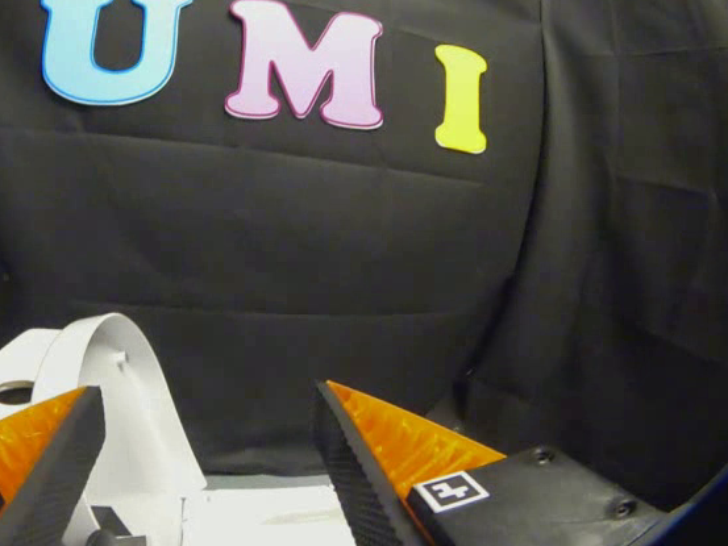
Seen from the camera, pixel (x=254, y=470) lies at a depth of 112.6 centimetres.
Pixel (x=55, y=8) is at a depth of 54.3 centimetres.
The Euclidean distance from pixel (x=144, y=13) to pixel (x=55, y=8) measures 19.7 centimetres.
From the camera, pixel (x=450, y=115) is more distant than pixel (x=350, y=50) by 16.7 centimetres.
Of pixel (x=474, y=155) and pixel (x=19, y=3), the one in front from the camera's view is pixel (x=19, y=3).
